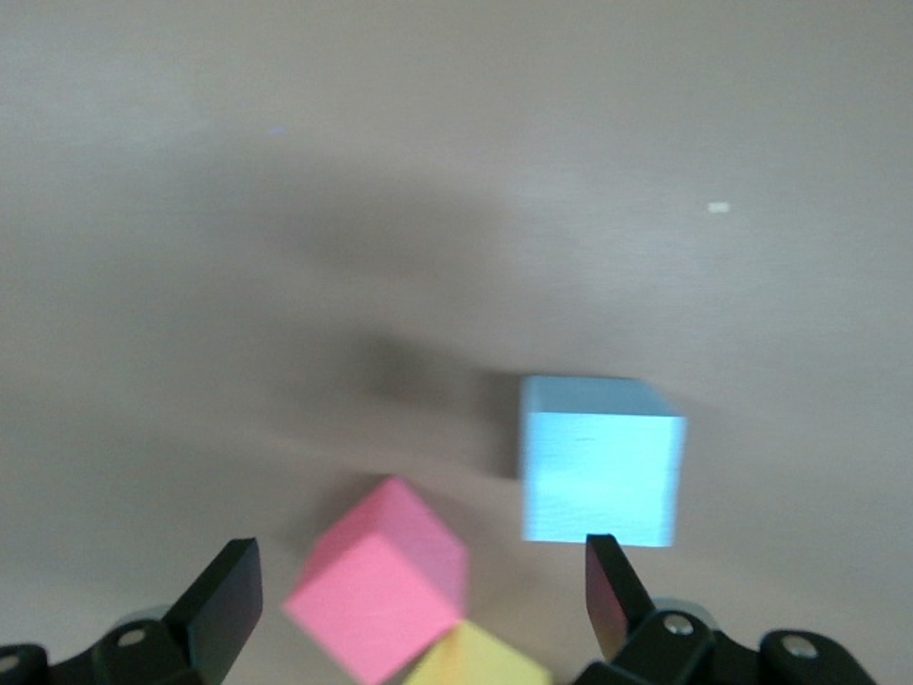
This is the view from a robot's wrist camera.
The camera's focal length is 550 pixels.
- Viewed upside down, would the light blue foam cube at (601, 441) look higher in the photo than the yellow block at (467, 657)?
A. yes B. no
- B
- Would a hand coming straight in from the left edge of the frame pass the red-pink block at (378, 591)'s horizontal position before reaching the light blue foam cube at (601, 441)'s?
A. yes B. no
- A
- From the camera's view, to catch the red-pink block at (378, 591) before it topples sideways into the light blue foam cube at (601, 441), put the support on its left or right side?
A. left B. right
- B
- If the photo were flipped upside down, which of the yellow block at (467, 657) or the light blue foam cube at (601, 441) would end up nearer the top edge?
A. the light blue foam cube B. the yellow block
- B
